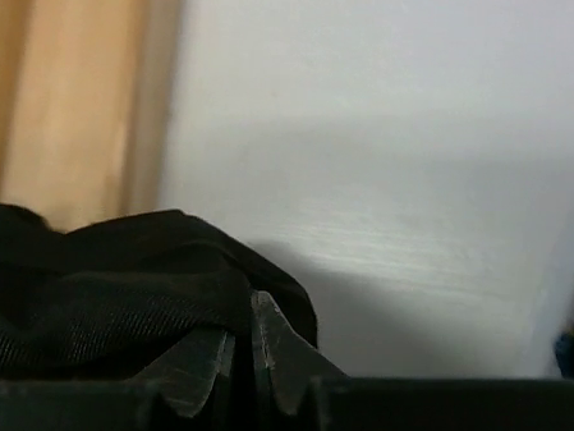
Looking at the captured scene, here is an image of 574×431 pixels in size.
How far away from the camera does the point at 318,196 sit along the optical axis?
0.408 m

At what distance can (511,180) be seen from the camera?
0.354 m

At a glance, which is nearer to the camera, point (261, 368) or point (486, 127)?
point (261, 368)

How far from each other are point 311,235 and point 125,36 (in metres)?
0.305

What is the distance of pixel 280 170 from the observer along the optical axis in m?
0.426

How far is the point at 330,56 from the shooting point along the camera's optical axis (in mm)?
429

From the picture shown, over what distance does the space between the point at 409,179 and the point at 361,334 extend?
12.0 centimetres

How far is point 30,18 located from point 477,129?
503mm

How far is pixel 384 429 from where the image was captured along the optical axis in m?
0.032

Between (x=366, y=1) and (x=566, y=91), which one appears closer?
(x=566, y=91)

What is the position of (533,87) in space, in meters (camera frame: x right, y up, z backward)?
(0.169, 0.088, -0.361)

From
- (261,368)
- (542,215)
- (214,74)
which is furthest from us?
(214,74)

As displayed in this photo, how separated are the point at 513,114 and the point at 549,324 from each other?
0.143 meters

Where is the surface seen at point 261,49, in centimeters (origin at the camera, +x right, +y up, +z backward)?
(-2.4, 15.0, -45.8)

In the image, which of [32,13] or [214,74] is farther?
[32,13]

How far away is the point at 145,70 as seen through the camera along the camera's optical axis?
0.438 m

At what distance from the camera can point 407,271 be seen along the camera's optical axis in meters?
0.369

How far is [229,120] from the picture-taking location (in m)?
0.457

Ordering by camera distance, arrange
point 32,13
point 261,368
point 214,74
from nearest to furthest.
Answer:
point 261,368, point 214,74, point 32,13

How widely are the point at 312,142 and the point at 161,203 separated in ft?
0.486

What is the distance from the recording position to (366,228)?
1.270 ft

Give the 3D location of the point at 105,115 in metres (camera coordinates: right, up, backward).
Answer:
(-0.190, 0.104, -0.516)

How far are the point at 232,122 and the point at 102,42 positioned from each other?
201mm
